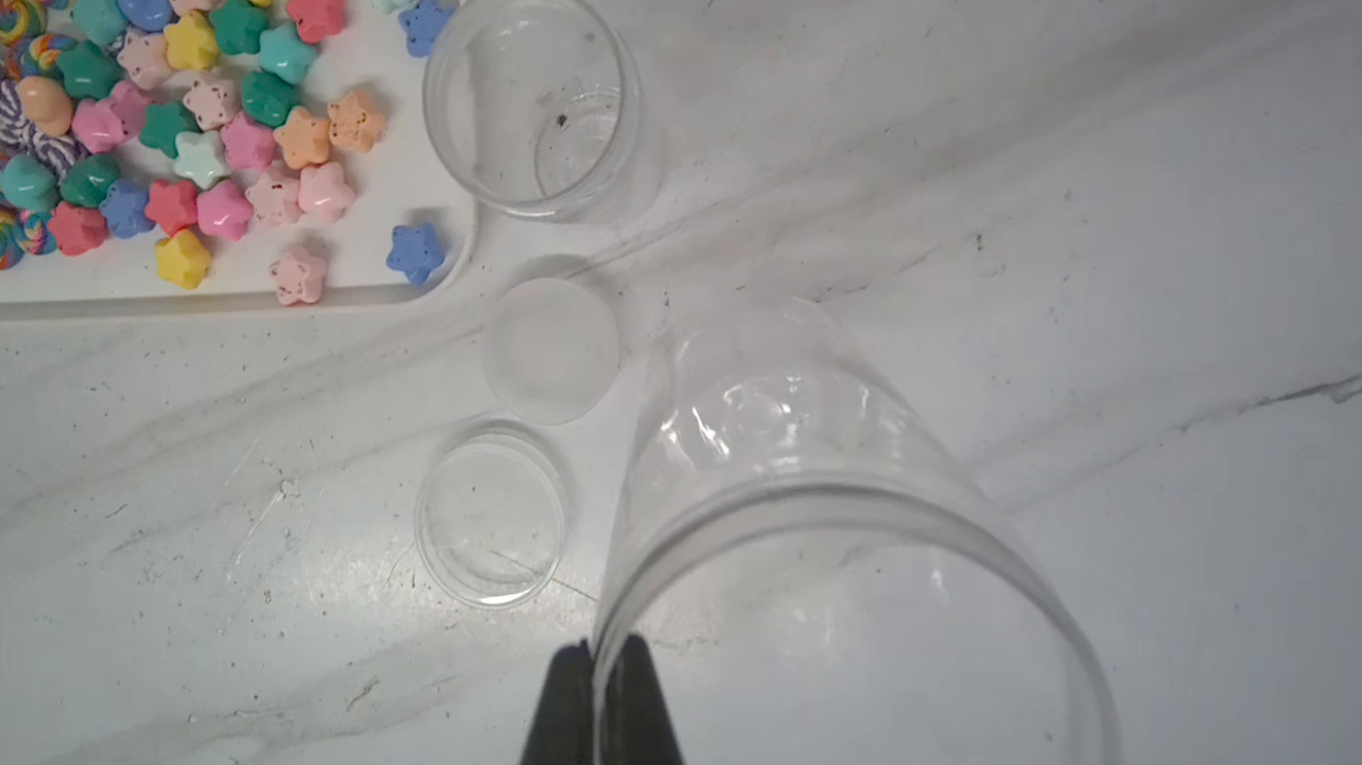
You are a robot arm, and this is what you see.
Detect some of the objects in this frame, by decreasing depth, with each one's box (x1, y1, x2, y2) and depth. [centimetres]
1. rainbow swirl candy: [8, 33, 79, 80]; 30.7 cm
2. star-shaped bead: [155, 229, 212, 290]; 29.7 cm
3. star-shaped bead: [174, 131, 231, 190]; 29.7 cm
4. star-shaped bead: [164, 11, 220, 71]; 29.6 cm

